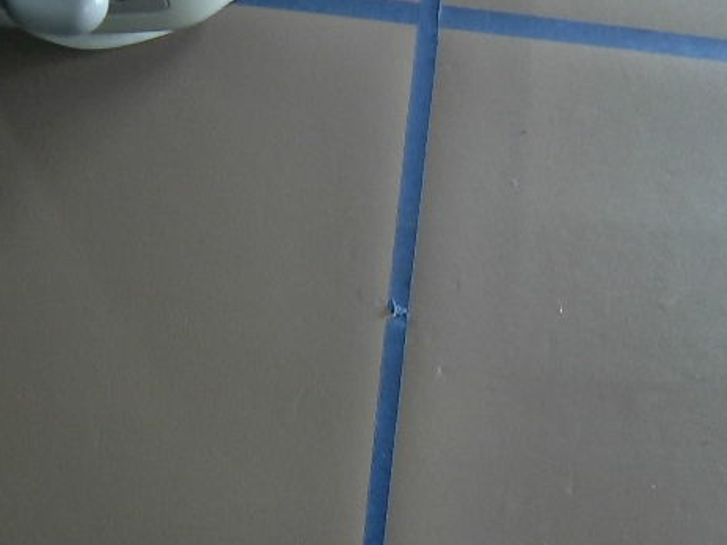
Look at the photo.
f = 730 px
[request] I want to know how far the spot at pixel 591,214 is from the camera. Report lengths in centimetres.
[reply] 34.9 centimetres
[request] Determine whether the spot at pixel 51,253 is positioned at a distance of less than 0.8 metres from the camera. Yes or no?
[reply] Yes
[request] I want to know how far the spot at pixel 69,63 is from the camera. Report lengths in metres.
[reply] 0.320 metres
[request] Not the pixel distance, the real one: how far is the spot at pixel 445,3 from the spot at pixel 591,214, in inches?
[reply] 4.6 inches
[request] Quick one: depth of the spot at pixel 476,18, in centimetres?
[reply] 33.9 centimetres
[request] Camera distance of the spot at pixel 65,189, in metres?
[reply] 0.322 metres
